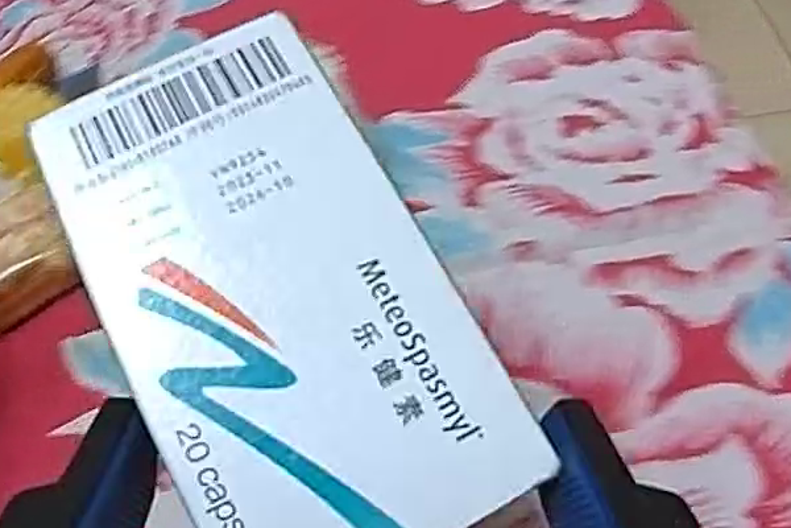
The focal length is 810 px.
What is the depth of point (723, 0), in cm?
111.7
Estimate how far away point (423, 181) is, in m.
0.251
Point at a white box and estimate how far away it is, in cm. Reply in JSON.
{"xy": [328, 409], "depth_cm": 10.8}
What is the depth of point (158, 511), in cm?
19.8
